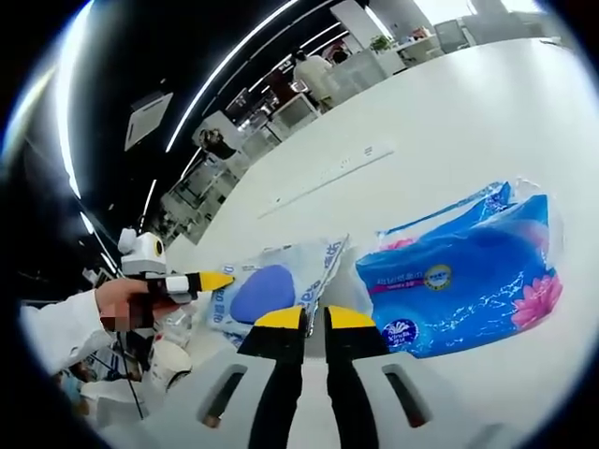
Query: Of the pale tissue pack at pixel column 276, row 281 and the bright blue tissue pack at pixel column 474, row 276, which lies nearer to the camera?
Result: The bright blue tissue pack, by the look of it.
Query: how much deeper in the frame is the point at column 374, row 127 than the point at column 434, row 244
I need it in m.
Result: Roughly 0.248 m.
Query: What's the depth to the point at column 311, row 154? I need it in m.
Result: Close to 0.471 m.
Query: what depth is the point at column 175, row 242 at
I need it in m.
Result: About 1.743 m.
Query: Going by depth from the camera, is the point at column 251, row 311 the nearer one relative to the point at column 423, row 321?
Result: No.
Query: Estimate the camera's range to the point at column 209, row 370. I need it in m.
Result: Roughly 0.046 m from the viewpoint.
